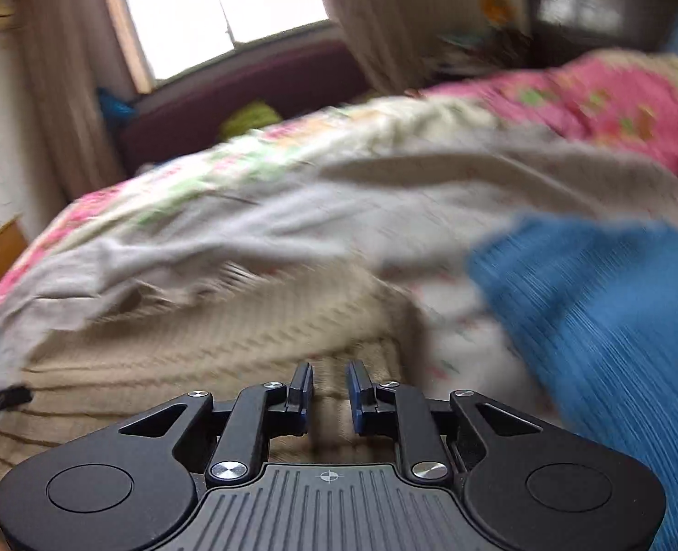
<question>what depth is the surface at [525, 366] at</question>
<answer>Approx. 15.8 centimeters.</answer>
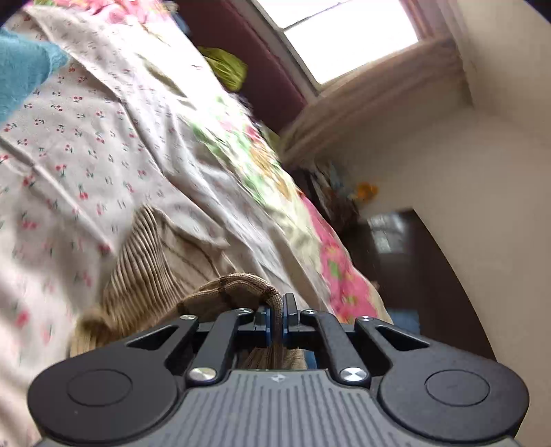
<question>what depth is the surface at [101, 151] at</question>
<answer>Approx. 24.7 centimeters.</answer>
